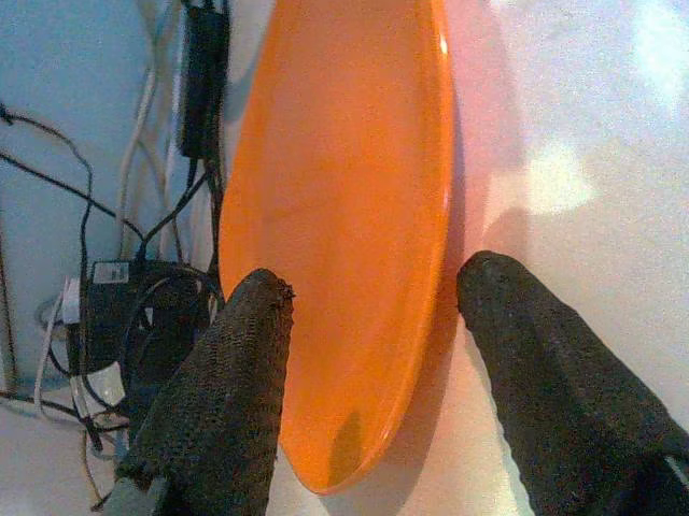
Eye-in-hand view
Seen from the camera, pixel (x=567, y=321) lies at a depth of 74 mm.
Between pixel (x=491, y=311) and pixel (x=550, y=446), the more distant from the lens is pixel (x=491, y=311).
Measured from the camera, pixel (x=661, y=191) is 78 mm away.
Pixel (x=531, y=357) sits 75 mm from the camera.
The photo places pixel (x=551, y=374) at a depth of 68 mm.
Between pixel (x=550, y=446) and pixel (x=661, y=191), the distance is 50 mm.
